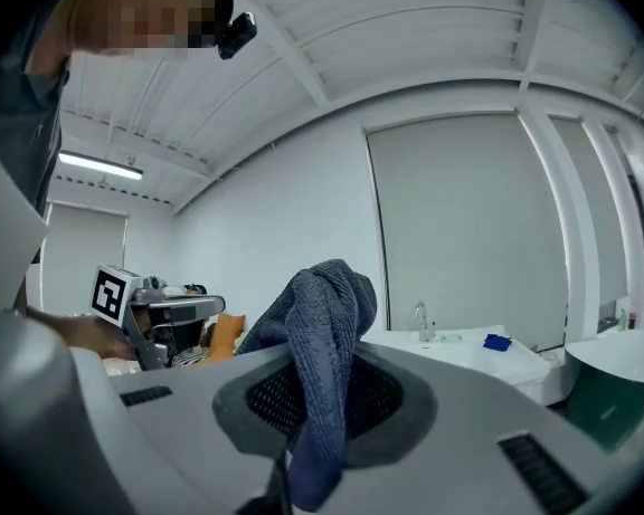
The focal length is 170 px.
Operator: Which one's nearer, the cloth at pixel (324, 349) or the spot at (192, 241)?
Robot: The cloth at pixel (324, 349)
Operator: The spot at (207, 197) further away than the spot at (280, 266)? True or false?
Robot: True
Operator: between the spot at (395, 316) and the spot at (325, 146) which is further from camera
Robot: The spot at (325, 146)
